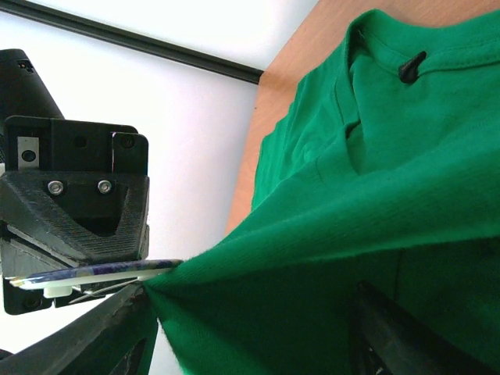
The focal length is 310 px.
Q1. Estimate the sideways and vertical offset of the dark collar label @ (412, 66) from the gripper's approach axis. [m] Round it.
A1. right by 0.08, up by 0.06

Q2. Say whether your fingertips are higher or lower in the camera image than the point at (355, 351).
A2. higher

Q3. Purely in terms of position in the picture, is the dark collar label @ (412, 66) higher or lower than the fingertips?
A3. higher

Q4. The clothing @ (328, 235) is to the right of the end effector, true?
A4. yes

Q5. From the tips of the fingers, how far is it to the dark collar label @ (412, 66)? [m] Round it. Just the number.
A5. 0.14

